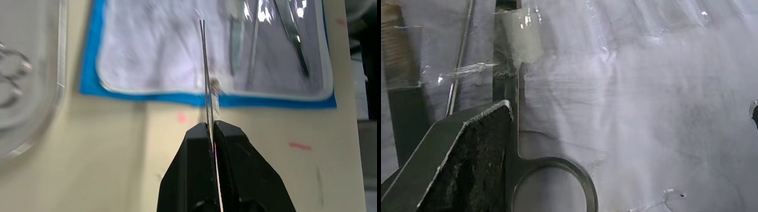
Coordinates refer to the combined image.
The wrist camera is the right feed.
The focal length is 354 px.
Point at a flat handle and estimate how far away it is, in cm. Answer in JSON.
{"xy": [396, 59], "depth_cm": 11.6}
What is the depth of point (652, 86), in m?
0.111
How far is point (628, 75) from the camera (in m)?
0.112
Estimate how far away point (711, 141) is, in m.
0.099
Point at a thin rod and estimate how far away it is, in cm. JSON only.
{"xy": [465, 31], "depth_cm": 12.4}
